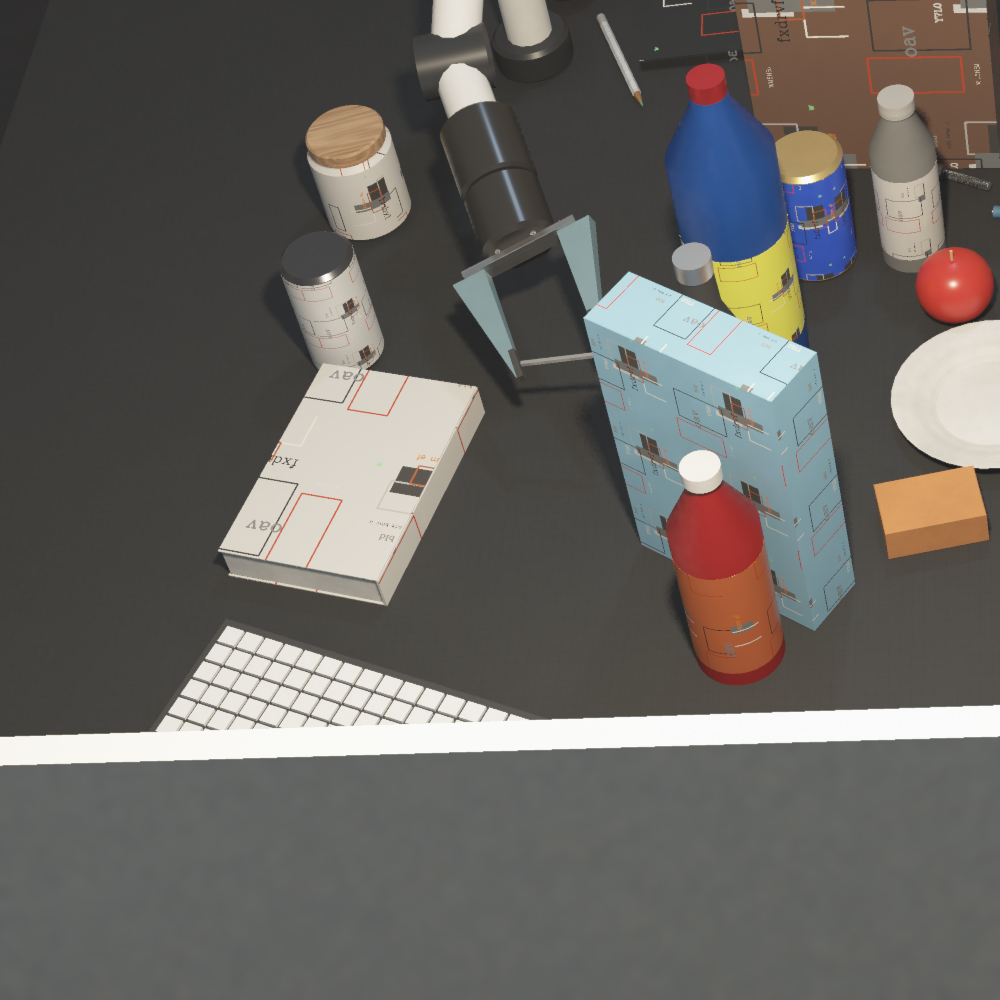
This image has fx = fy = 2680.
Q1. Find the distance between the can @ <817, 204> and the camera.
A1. about 225cm

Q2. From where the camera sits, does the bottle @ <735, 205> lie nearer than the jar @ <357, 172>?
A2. yes

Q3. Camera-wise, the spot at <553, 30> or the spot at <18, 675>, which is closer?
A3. the spot at <18, 675>

